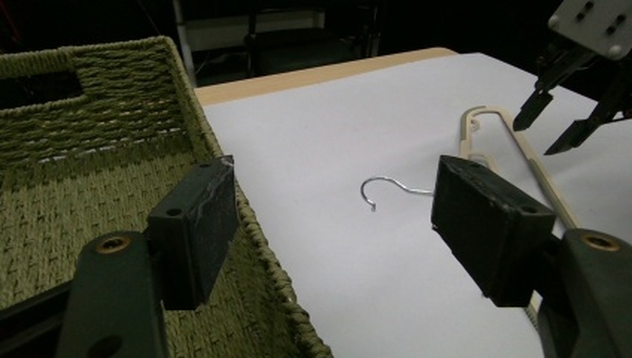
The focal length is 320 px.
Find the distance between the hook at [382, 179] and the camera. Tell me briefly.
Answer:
It's roughly 362 millimetres from the lens.
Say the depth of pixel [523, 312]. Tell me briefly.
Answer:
Depth: 252 millimetres.
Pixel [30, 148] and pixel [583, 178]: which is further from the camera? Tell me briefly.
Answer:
Pixel [583, 178] sits farther back.
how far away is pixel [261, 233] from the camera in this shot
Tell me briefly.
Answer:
145 millimetres.
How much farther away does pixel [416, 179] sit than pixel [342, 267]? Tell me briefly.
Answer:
That's about 90 millimetres.
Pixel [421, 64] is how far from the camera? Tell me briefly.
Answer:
Its depth is about 622 millimetres.
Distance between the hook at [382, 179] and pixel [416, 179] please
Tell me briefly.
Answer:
Approximately 39 millimetres.
